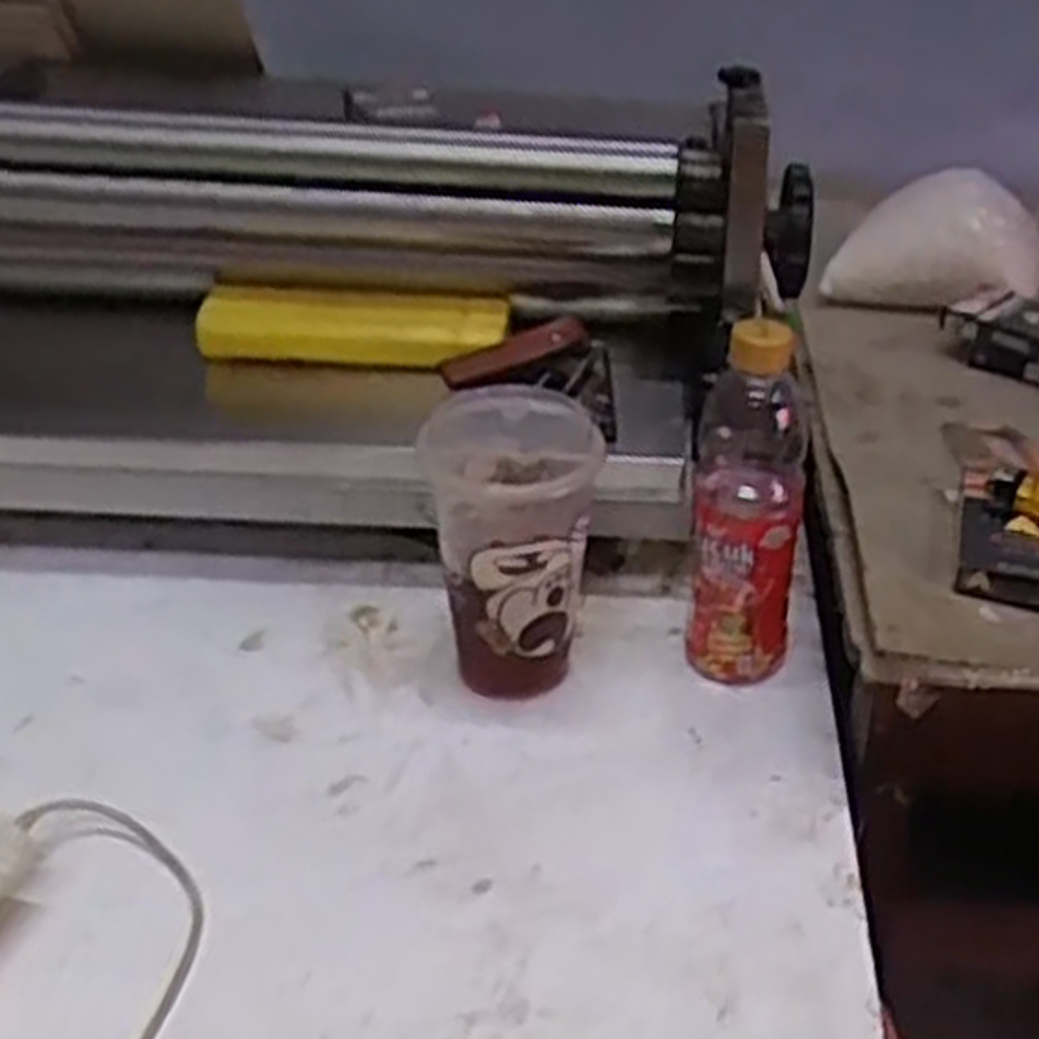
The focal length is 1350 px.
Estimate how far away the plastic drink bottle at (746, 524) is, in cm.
71.7
